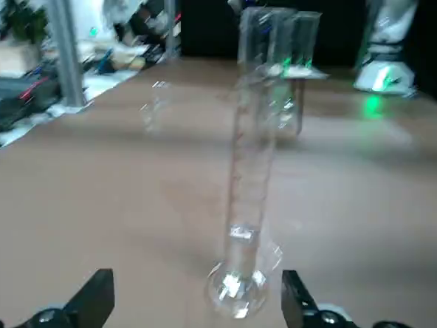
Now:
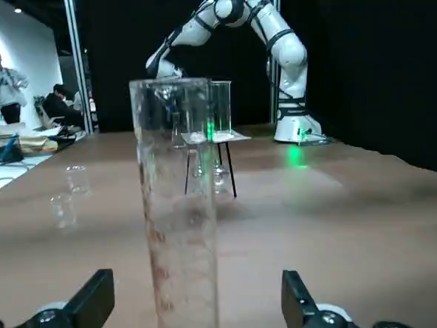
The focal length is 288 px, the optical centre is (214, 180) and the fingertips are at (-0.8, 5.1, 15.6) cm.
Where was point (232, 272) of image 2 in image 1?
[282, 190]
